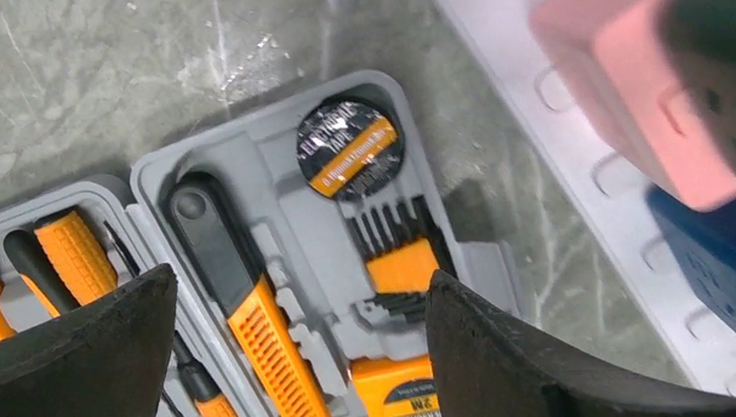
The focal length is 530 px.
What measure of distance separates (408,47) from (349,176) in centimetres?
5.7

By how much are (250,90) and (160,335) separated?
12.7 centimetres

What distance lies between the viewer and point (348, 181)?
0.724ft

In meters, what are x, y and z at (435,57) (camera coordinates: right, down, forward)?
(0.027, -0.061, 0.217)

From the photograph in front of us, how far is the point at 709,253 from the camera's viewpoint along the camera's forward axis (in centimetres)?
17.3

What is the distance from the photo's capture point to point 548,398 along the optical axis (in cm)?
7.1

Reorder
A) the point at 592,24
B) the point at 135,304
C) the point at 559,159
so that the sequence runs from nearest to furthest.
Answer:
the point at 135,304, the point at 592,24, the point at 559,159

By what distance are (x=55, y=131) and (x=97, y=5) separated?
0.06 m

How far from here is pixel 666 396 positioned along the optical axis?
0.213ft

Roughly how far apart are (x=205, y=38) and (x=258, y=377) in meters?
0.17

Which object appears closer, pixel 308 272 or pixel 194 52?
pixel 194 52

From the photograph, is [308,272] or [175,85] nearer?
[175,85]

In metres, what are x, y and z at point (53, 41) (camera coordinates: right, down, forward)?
(-0.135, -0.072, 0.214)

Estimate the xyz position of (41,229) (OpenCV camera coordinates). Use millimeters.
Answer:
(-148, 10, 224)

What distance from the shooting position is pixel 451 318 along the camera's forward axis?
0.12m

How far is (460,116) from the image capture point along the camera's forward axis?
0.746ft

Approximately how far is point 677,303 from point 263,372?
187 millimetres

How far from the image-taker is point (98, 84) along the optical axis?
221mm

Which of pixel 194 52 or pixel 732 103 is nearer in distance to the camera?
pixel 732 103

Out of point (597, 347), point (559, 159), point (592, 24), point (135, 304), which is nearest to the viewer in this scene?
point (135, 304)

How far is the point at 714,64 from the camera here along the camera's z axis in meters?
0.11

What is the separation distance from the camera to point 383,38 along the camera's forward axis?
21.4 cm

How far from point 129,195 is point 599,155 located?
0.20 m
